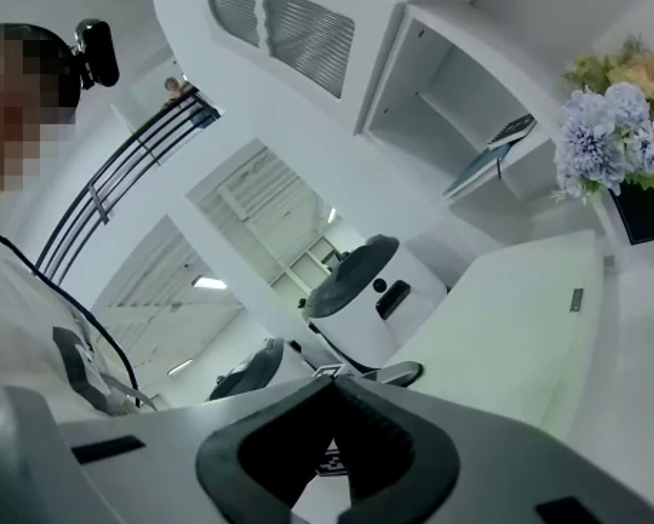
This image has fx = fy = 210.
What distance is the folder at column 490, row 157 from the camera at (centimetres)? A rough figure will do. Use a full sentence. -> Along the camera's viewing axis, the folder at column 490, row 157 is 28 cm out.
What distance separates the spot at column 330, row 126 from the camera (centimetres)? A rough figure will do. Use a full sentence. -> Looking through the camera, the spot at column 330, row 126 is about 89 cm away.
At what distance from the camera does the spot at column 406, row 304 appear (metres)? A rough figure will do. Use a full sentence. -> Along the camera's viewing axis, the spot at column 406, row 304 is 0.78 m out.
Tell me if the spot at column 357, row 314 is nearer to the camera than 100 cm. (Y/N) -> Y
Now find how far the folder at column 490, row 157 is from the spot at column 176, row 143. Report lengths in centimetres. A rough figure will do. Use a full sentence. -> distance from the spot at column 176, row 143 to the folder at column 490, row 157 is roughly 264 cm
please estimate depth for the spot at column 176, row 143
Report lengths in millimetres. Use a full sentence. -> From the viewpoint of this photo, the spot at column 176, row 143 is 1861 mm away.
